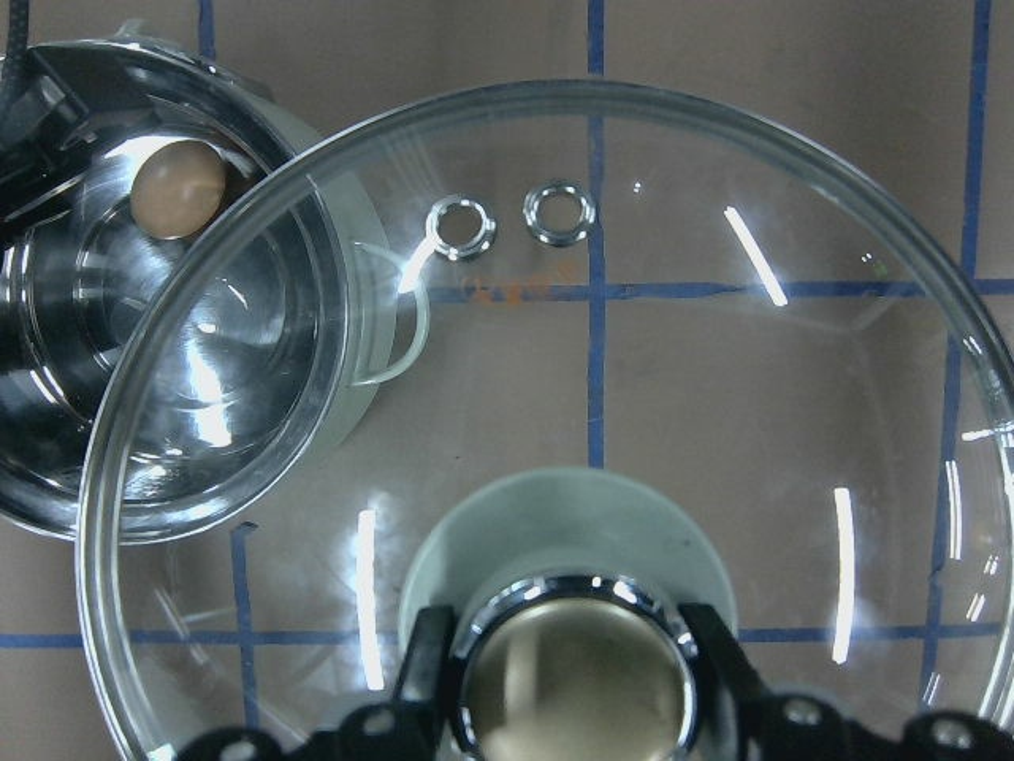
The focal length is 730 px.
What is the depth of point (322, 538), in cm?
50.0
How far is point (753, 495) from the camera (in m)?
0.49
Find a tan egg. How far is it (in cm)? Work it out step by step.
Location: (178, 191)
Edge pixels: (141, 227), (216, 151)
Size in the image = √((216 - 141)² + (227 - 151)²) = 107 px
Real size ≈ 5.4 cm
Depth = focal length · real size / size in the image = 730 · 5.4 / 107 = 36.8 cm
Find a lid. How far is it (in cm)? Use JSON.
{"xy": [656, 292], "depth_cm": 47.2}
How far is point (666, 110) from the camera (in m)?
0.19
